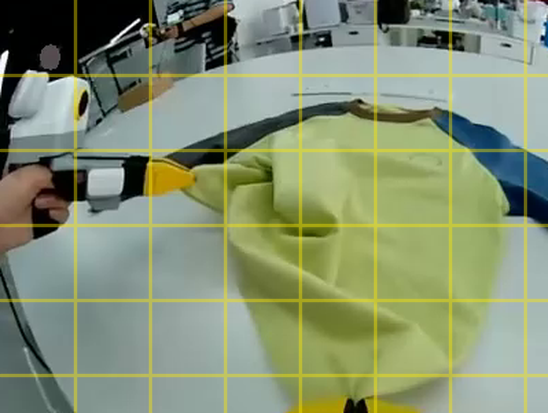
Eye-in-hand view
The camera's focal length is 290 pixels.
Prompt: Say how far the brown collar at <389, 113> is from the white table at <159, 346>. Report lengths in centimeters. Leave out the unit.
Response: 36.5

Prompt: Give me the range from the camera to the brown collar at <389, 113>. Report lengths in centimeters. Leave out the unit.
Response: 35.5

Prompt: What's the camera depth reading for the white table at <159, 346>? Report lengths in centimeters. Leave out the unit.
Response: 18.5

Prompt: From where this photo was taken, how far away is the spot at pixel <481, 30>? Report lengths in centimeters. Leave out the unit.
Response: 149.2

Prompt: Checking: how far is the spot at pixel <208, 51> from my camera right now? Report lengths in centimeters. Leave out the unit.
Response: 147.0

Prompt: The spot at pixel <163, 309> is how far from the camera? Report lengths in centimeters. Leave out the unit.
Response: 21.0

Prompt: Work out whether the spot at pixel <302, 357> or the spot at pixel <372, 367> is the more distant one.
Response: spot at pixel <302, 357>

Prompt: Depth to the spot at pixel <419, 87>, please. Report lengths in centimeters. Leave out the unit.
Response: 45.4

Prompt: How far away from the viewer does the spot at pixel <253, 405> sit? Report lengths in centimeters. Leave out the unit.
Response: 13.3

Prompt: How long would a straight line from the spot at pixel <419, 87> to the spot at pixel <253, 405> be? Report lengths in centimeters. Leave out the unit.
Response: 53.4

